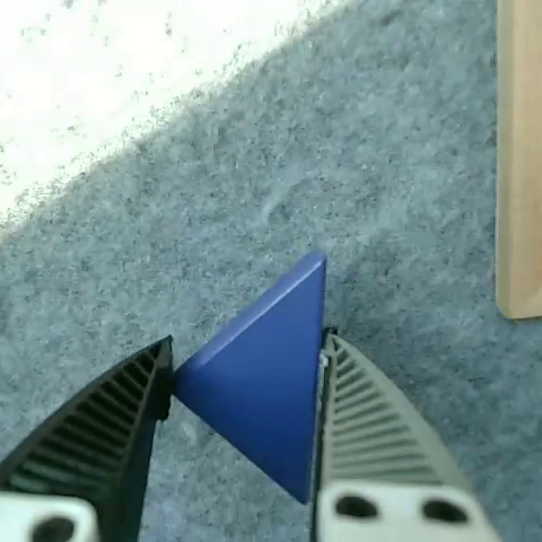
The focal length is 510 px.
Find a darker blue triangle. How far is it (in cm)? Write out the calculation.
Position in the image: (265, 378)
Opposite edges: (179, 368), (316, 378)
Apparent size = √((316 - 179)² + (378 - 368)²) = 137 px
Physical size ≈ 3.4 cm
Distance = focal length · physical size / apparent size = 510 · 3.4 / 137 = 12.7 cm
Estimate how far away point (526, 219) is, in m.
0.14
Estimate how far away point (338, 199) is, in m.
0.14
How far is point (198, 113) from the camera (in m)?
0.14
